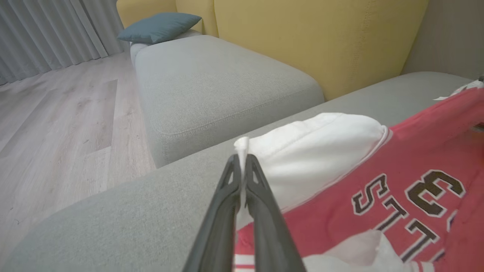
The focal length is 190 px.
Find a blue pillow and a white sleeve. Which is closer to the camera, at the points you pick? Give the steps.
Blue pillow: at (159, 26), depth ≈ 126.8 cm
White sleeve: at (314, 151), depth ≈ 12.4 cm
Comparison: 12.4 < 126.8
Answer: white sleeve
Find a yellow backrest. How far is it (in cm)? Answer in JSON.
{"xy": [302, 37], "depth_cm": 65.4}
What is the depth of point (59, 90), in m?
1.818
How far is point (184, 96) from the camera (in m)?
0.543
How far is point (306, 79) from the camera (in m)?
0.605
